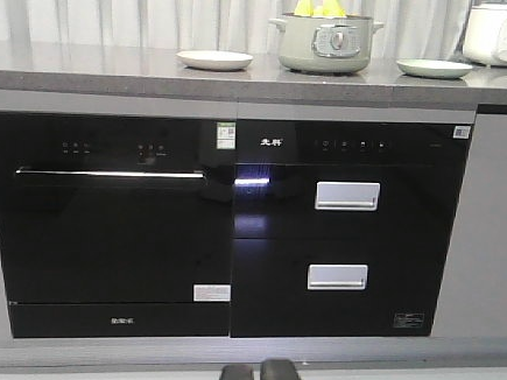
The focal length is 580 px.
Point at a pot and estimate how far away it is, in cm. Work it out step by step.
Location: (325, 46)
Edge pixels: (281, 42), (371, 45)
Size in pixels = sqrt((371 - 281)^2 + (45 - 42)^2) = 90 px
True size ≈ 22.5 cm
Depth = focal length * true size / size in pixels = 580 * 22.5 / 90 = 145.0 cm
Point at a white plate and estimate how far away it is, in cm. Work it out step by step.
Location: (213, 63)
Edge pixels: (178, 58), (249, 62)
Size in pixels = sqrt((249 - 178)^2 + (62 - 58)^2) = 71 px
True size ≈ 17.8 cm
Depth = focal length * true size / size in pixels = 580 * 17.8 / 71 = 145.4 cm
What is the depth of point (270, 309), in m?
1.603
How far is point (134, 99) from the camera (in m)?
1.328
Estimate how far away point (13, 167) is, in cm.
136.7
